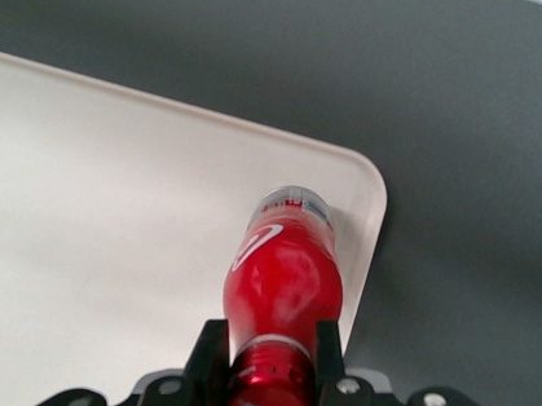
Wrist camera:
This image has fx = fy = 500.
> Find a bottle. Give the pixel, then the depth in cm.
(283, 279), 18 cm
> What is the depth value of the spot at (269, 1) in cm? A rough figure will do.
36 cm
